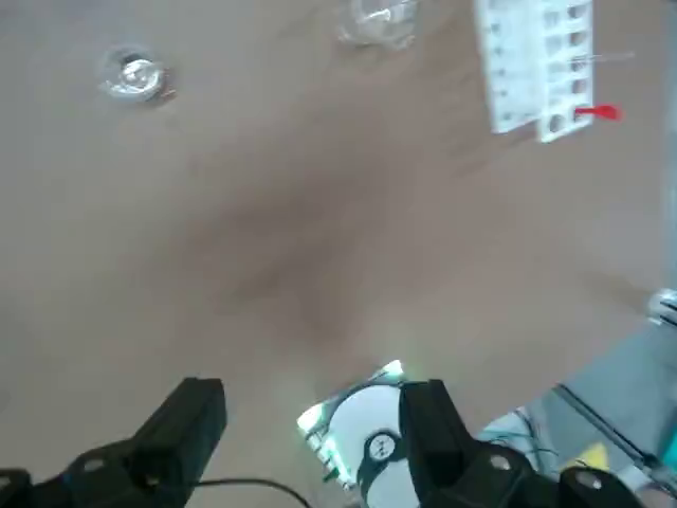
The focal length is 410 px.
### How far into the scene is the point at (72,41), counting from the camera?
About 16.0in from the camera.

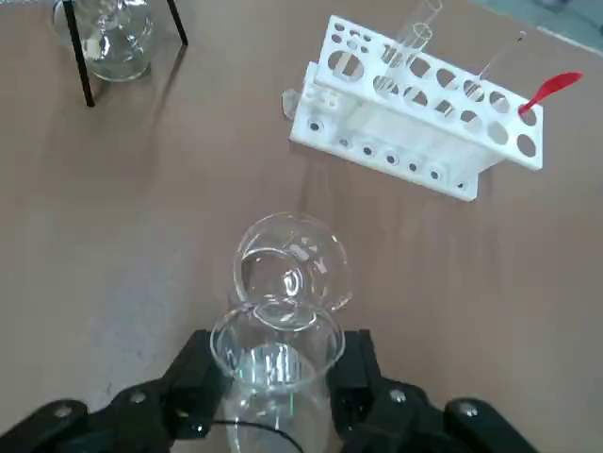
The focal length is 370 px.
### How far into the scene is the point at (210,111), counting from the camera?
About 14.2in from the camera.

